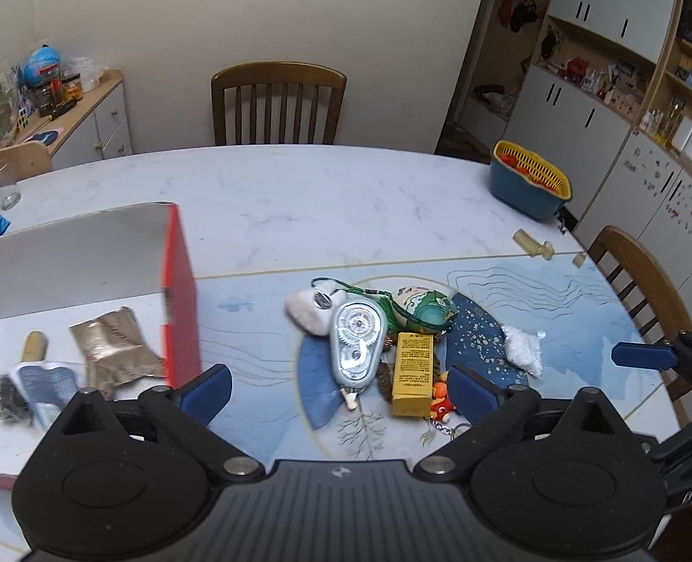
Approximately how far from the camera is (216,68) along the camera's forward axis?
0.904 meters

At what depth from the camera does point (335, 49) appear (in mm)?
975

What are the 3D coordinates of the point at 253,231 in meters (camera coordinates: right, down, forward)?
(-0.112, -0.060, 0.397)

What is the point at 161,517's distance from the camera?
38mm

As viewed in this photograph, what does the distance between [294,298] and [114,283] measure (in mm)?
187

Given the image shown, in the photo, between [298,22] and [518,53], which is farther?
[518,53]

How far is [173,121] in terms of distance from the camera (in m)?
0.992

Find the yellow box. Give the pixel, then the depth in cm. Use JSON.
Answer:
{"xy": [413, 374], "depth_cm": 25.6}

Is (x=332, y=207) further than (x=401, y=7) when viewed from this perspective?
No

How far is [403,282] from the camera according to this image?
383mm

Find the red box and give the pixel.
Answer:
(180,298)

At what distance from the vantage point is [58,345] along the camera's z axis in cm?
24.2

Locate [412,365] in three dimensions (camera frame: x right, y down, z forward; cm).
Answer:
(5.4, 6.8, 26.5)

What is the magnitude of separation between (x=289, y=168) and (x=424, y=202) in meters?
0.220

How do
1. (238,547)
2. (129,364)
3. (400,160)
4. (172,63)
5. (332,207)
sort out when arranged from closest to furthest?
(238,547), (129,364), (332,207), (400,160), (172,63)

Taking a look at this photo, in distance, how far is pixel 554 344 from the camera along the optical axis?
1.175ft

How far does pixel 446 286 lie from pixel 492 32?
3.112m

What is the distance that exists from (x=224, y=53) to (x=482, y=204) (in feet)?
3.124

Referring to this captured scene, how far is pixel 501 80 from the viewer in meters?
2.372

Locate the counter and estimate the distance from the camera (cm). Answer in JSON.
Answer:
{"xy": [299, 203], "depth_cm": 44.9}
